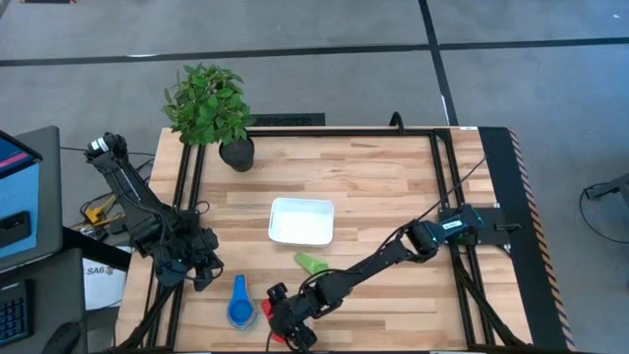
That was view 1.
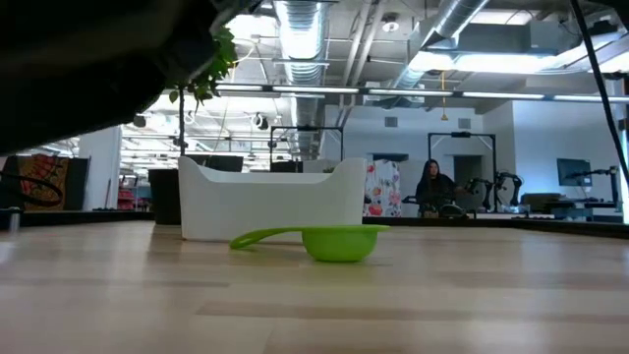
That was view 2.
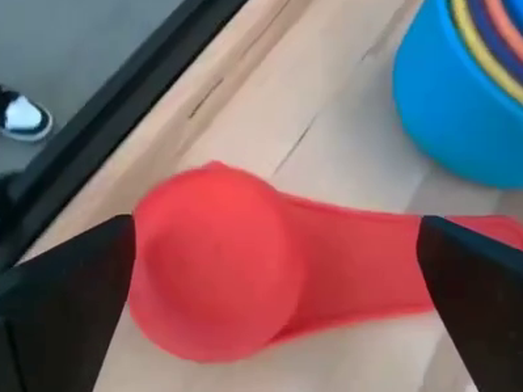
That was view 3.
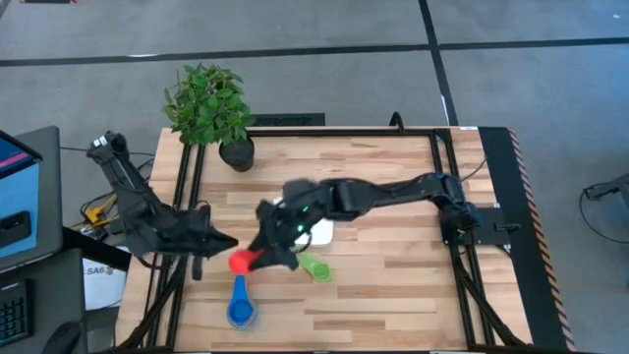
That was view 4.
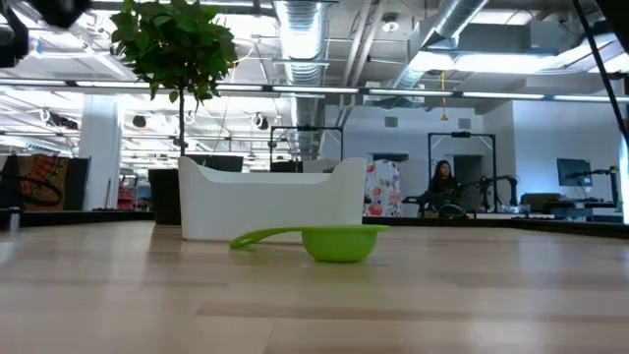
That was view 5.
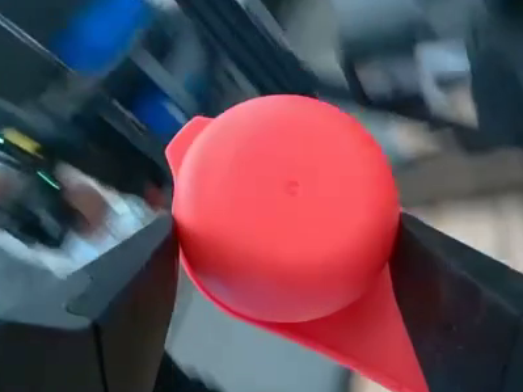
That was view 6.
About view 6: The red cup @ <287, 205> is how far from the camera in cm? 9.3 centimetres
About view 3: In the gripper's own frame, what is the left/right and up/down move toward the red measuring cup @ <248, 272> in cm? 0.9 centimetres left; 0.7 centimetres down
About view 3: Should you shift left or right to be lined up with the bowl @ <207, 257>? Left
